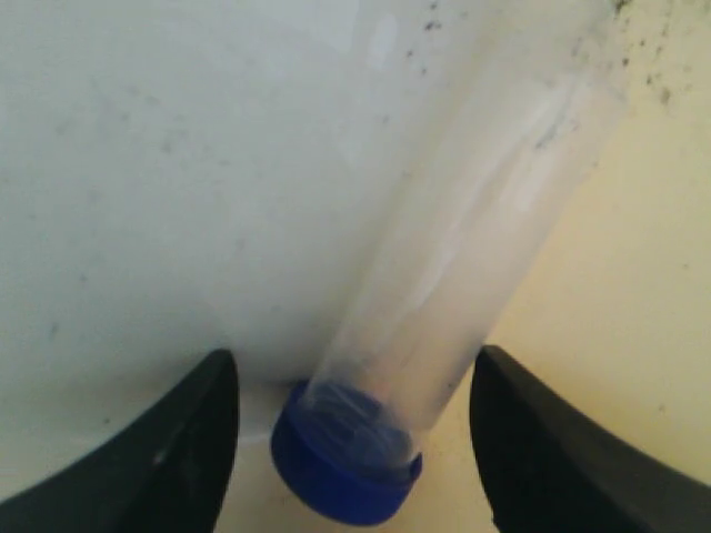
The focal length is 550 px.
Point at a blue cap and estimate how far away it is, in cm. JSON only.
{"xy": [339, 472], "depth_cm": 10.7}
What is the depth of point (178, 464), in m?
0.084
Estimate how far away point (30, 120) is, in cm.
8.2
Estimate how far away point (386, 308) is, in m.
0.119
